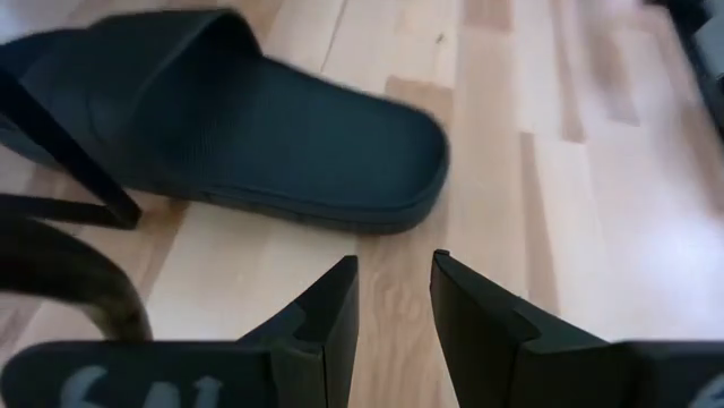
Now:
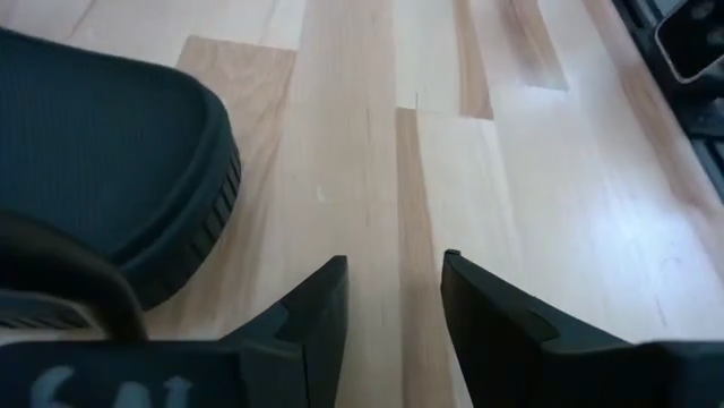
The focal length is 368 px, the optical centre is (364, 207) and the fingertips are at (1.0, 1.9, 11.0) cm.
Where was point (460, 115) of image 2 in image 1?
[562, 139]
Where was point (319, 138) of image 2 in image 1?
[472, 150]
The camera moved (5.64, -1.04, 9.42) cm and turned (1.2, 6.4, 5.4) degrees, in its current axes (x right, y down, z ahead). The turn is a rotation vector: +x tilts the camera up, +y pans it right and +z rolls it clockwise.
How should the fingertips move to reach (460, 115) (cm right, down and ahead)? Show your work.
Same point in image 1: (562, 139)
Lens distortion: small
Without the rotation = (562, 139) rotated by (-1.2, -6.4, -5.4) degrees = (505, 135)
Parallax in x = 505 - 460 = 45 px
Pixels from centre = 505 - 364 = 141 px
Depth = (focal length * move right - pixels from centre * move ahead) / parallax = (368 * 5.64 - 141 * 9.42) / 45 = (2075.52 - 1328.22) / 45 = 747.3 / 45 = 16.6 cm
Right of the camera = (x - centre x) * depth / focal length = (460 - 364) * 16.6 / 368 = 4.3 cm
Down from the camera = (y - centre y) * depth / focal length = (115 - 207) * 16.6 / 368 = -4.2 cm
From the fingertips = (right, down, depth) - fingertips = (4.3, -4.2, 16.6) - (1.0, 1.9, 11.0) = (3.3, -6.1, 5.6) cm
Between the fingers? no
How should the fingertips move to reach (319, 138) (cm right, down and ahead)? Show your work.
Same point in image 1: (472, 150)
Lens distortion: small
Without the rotation = (472, 150) rotated by (-1.2, -6.4, -5.4) degrees = (423, 151)
Parallax in x = 423 - 319 = 104 px
Pixels from centre = 423 - 364 = 59 px
Depth = (focal length * move right - pixels from centre * move ahead) / parallax = (368 * 5.64 - 59 * 9.42) / 104 = (2075.52 - 555.78) / 104 = 1519.74 / 104 = 14.6 cm
Right of the camera = (x - centre x) * depth / focal length = (319 - 364) * 14.6 / 368 = -1.8 cm
Down from the camera = (y - centre y) * depth / focal length = (138 - 207) * 14.6 / 368 = -2.7 cm
From the fingertips = (right, down, depth) - fingertips = (-1.8, -2.7, 14.6) - (1.0, 1.9, 11.0) = (-2.8, -4.6, 3.6) cm
Between the fingers? no
